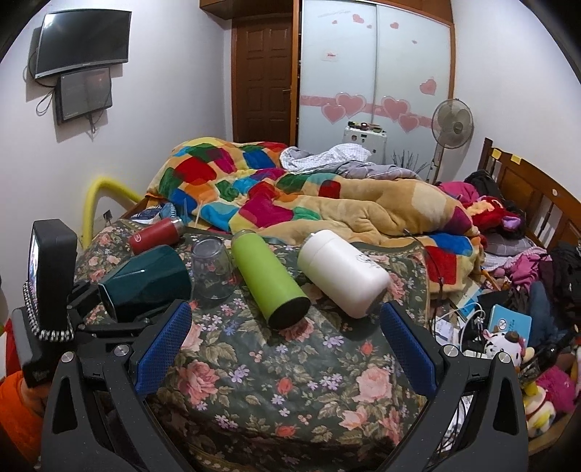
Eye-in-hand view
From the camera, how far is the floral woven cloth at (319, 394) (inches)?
8.9 inches
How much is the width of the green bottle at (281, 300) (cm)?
6.1 centimetres
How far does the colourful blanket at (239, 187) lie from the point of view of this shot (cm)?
87.6 centimetres
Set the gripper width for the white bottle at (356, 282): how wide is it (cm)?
7.8 centimetres
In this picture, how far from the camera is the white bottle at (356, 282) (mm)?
276 millimetres
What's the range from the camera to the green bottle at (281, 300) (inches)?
10.6 inches
